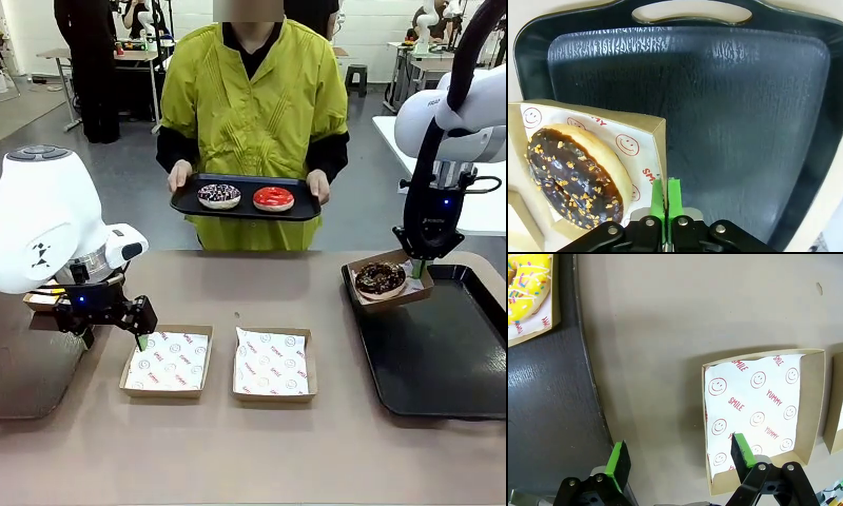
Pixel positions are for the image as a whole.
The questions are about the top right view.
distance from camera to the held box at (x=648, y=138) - 13.7 cm.
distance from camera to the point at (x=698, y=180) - 24.9 cm.
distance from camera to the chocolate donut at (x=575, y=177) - 13.9 cm.
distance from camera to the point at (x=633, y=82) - 19.6 cm.
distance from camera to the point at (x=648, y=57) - 18.5 cm.
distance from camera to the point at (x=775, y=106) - 20.3 cm.
